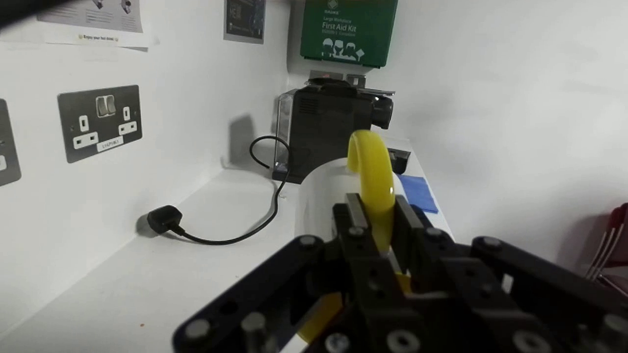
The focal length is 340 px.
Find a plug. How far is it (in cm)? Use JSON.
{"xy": [164, 217], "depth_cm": 56.5}
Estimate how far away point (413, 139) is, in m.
1.460
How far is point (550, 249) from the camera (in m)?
1.516
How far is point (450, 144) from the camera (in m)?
1.438
